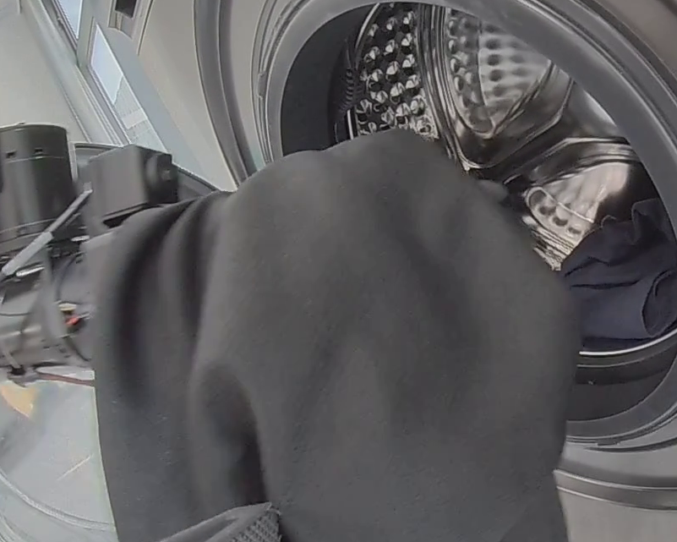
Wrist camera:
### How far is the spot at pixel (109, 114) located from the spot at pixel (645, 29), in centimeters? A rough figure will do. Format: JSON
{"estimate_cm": 409}

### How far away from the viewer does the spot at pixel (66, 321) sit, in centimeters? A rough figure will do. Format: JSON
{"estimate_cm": 19}

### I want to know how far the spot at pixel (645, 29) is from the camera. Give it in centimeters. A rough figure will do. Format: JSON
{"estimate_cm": 10}

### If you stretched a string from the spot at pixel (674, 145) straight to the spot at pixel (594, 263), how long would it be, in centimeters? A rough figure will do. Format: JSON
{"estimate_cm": 29}

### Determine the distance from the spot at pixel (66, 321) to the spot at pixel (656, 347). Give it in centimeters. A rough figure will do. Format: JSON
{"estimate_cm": 33}

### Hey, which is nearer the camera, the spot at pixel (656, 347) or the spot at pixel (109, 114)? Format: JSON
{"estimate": "spot at pixel (656, 347)"}

